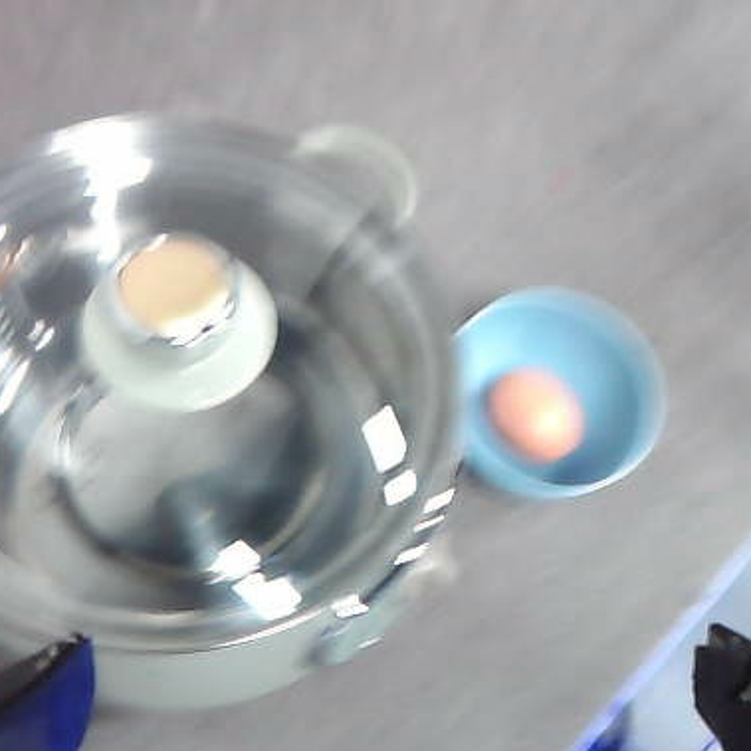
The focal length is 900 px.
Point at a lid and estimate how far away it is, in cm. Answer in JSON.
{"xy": [157, 381], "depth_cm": 34.1}
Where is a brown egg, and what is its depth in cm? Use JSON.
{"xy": [536, 415], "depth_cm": 51.5}
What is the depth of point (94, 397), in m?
0.47
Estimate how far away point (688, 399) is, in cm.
56.9
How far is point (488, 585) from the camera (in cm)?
50.5
